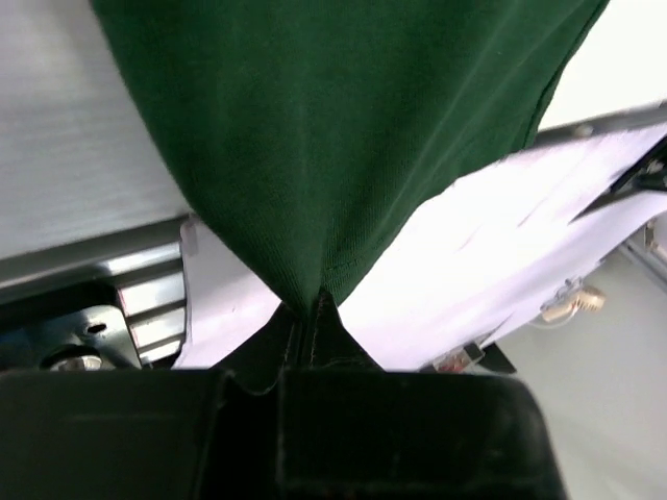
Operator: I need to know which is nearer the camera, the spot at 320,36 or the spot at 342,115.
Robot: spot at 320,36
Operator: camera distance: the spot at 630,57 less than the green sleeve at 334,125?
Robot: no
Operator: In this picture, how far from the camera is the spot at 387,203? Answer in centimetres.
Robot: 16.2
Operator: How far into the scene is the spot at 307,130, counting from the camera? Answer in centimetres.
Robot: 12.8
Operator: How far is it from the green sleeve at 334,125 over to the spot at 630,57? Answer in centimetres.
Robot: 17.7
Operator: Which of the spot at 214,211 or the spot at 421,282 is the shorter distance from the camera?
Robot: spot at 214,211
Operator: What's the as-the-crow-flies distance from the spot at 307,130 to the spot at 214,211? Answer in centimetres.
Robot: 3.9
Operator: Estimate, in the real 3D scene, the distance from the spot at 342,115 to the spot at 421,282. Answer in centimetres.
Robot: 20.8
